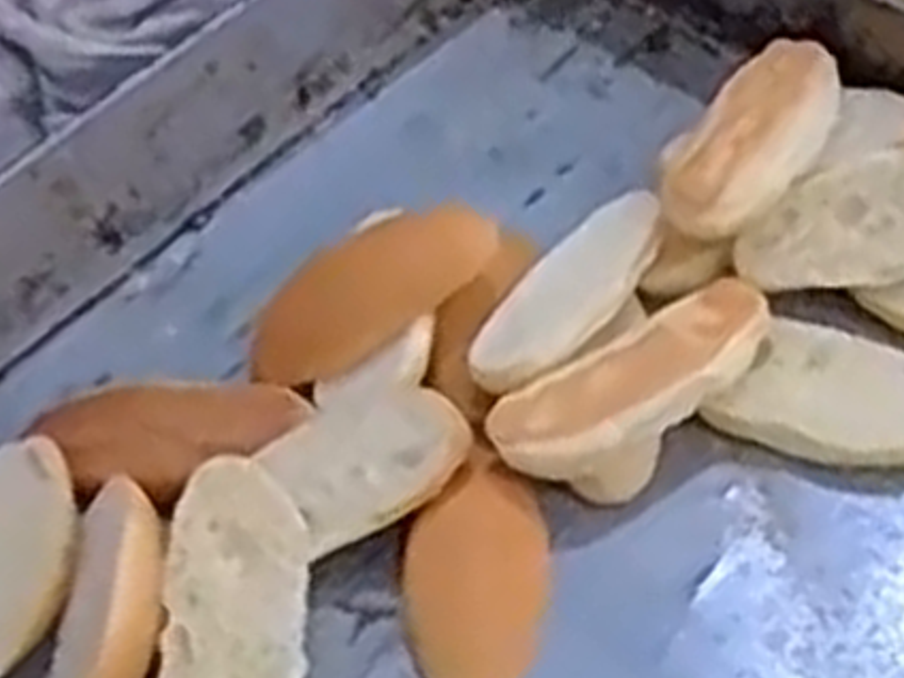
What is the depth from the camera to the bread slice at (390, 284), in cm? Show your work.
Edges: (252, 377), (483, 216)
Real size across the line of sight ~ 9.3 cm
Size in the image = sqrt((483 - 252)**2 + (377 - 216)**2) = 282 px
Focal length ~ 1680 px
Distance from the camera = focal length * real size / size in the image = 1680 * 9.3 / 282 = 55.4 cm
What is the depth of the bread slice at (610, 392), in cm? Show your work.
Edges: (499, 456), (769, 308)
Real size across the line of sight ~ 9.6 cm
Size in the image = sqrt((769 - 499)**2 + (456 - 308)**2) = 308 px
Distance from the camera = focal length * real size / size in the image = 1680 * 9.6 / 308 = 52.4 cm
